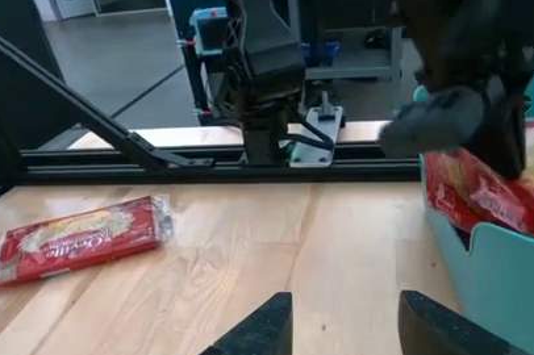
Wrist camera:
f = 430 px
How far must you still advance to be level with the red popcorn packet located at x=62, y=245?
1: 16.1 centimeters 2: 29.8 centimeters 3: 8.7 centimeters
2

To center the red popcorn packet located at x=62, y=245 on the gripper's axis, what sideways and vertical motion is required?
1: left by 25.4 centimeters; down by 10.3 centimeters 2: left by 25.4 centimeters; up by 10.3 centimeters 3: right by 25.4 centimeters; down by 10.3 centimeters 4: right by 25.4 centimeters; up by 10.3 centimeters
1

